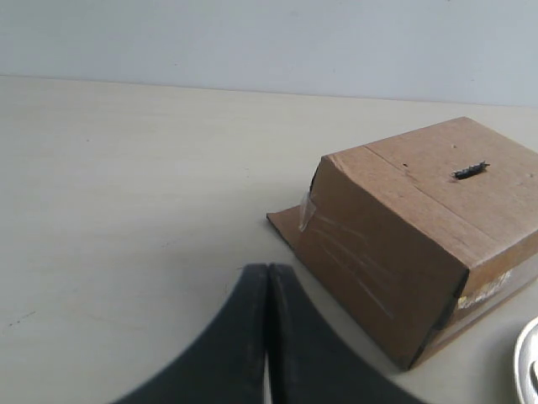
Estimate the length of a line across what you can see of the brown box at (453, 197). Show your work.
Actual size ≈ 21.2 cm
Endpoints: (332, 293), (520, 145)
Size in pixels = √((520 − 332)² + (293 − 145)²) = 239 px
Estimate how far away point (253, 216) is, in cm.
41.1
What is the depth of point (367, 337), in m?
0.311
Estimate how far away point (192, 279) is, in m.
0.337
